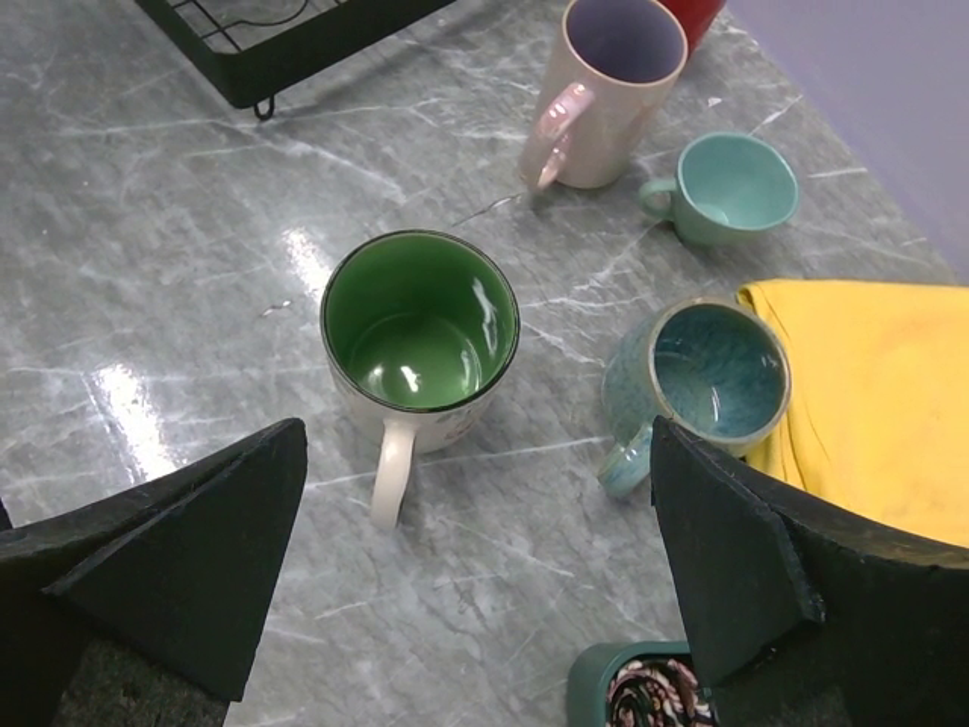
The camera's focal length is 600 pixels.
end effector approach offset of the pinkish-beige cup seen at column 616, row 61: 0.360 meters
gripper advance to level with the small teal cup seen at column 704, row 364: 0.191 meters
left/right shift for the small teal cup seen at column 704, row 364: right: 0.153 meters
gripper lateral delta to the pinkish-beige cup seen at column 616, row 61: right: 0.090 meters
